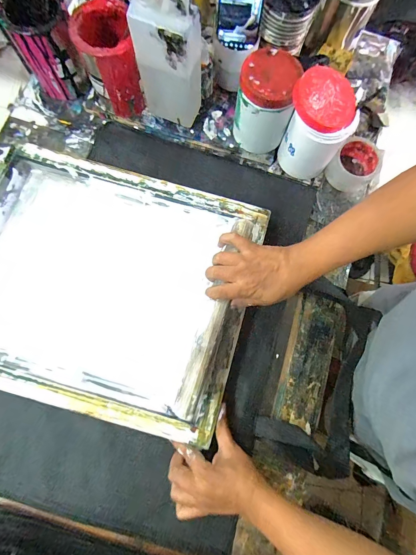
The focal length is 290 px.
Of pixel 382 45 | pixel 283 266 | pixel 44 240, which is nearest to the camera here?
pixel 283 266

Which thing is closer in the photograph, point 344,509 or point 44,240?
point 344,509

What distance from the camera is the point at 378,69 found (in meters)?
0.66

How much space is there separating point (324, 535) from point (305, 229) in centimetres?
47.7

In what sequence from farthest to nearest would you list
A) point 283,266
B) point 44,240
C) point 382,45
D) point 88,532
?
point 382,45 > point 44,240 > point 88,532 > point 283,266

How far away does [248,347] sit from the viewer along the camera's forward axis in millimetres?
532

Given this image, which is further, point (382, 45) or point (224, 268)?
point (382, 45)

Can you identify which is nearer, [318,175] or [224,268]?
[224,268]

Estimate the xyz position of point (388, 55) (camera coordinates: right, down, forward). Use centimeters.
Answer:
(42.9, -52.7, 66.3)

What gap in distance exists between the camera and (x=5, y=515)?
47.5 centimetres

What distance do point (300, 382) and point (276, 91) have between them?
48.8 cm

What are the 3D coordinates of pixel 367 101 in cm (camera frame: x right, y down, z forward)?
(36.1, -39.8, 63.7)

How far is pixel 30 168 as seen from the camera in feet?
1.88

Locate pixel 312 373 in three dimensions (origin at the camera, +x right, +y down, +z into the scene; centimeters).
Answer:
(19.0, 17.3, 52.9)

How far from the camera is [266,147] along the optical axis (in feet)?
1.87

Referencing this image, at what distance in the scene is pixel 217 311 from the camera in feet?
1.41

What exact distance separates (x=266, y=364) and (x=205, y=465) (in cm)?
18.6

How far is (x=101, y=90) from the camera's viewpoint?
0.54 m

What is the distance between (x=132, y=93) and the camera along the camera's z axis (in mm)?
545

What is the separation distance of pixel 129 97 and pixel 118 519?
0.74 metres

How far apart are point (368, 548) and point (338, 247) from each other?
0.35 m

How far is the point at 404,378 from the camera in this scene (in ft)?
1.08

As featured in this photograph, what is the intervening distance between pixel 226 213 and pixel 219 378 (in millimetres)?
285
